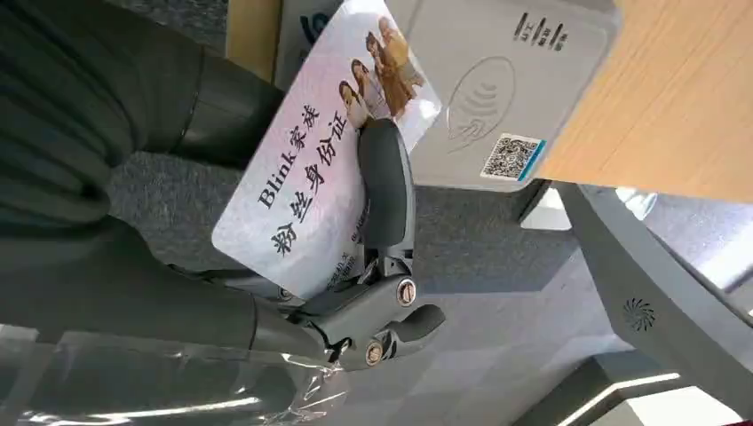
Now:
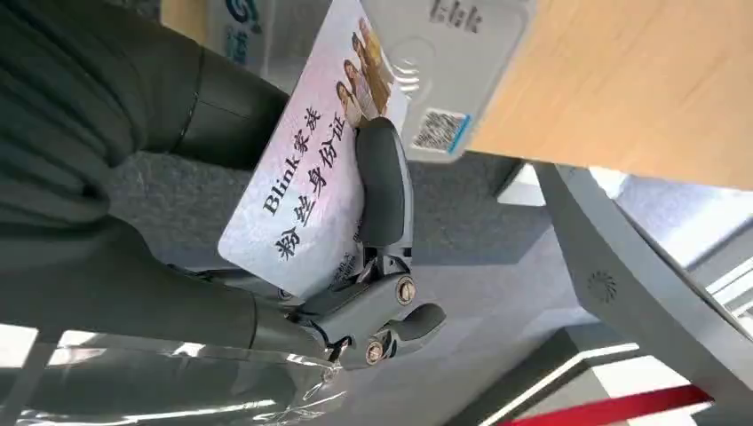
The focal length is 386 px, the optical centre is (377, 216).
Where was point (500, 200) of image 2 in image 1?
[524, 225]
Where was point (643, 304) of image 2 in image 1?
[686, 333]
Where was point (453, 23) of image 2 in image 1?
[537, 42]
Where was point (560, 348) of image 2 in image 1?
[591, 378]
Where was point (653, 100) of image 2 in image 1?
[724, 118]
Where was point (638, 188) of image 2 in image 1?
[666, 210]
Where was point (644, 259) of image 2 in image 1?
[682, 284]
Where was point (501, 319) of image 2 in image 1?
[527, 347]
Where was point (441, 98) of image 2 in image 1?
[518, 123]
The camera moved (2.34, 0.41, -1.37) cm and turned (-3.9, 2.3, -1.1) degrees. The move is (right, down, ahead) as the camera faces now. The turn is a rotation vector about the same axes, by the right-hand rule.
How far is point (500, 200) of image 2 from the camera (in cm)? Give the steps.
In image 1: (524, 225)
Lens distortion: small
Without the rotation = (524, 225) rotated by (3.9, -2.3, 1.1) degrees = (507, 201)
Shift in x = 507 - 500 = 7 px, too small to triangulate
Estimated depth: about 158.7 cm
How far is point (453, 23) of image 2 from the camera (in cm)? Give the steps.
In image 1: (537, 42)
Lens distortion: small
Without the rotation = (537, 42) rotated by (3.9, -2.3, 1.1) degrees = (528, 16)
Shift in x = 528 - 453 = 75 px
Pixels from centre = 528 - 377 = 151 px
Depth = (focal length * move right - pixels from centre * move ahead) / shift = (386 * 2.34 - 151 * (-1.37)) / 75 = (903.24 - (-206.87)) / 75 = 1110.11 / 75 = 14.8 cm
